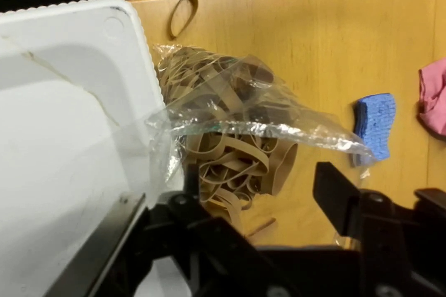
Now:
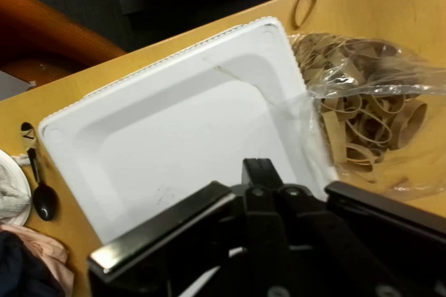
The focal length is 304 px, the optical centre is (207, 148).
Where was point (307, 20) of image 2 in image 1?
[184, 31]
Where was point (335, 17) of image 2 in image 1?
[216, 36]
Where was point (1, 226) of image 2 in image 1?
out of view
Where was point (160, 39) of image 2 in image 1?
hidden
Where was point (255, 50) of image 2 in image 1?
[94, 41]
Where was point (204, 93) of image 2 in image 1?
[4, 93]
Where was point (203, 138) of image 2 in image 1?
out of view
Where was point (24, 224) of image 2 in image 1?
out of view
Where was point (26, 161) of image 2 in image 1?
out of view
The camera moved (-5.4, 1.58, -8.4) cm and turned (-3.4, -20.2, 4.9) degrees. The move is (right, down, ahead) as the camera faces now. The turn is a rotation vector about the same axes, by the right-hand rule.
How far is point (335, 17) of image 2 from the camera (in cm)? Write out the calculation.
Match in image 1: (216, 36)
Lens distortion: small
Without the rotation = (216, 36) rotated by (3.4, 20.2, -4.9) degrees = (319, 1)
Disparity in x = 319 − 335 = -16 px
Pixels from centre = 319 − 207 = 112 px
Depth = (focal length × move right − pixels from centre × move ahead) / disparity = (304 × (-5.4) − 112 × (-8.4)) / (-16) = (-1641.6 − (-940.8)) / (-16) = -700.8 / (-16) = 43.8 cm
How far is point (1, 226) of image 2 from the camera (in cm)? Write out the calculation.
Match in image 1: out of view, so can't triangulate
Depth by eye ≈ 45.9 cm
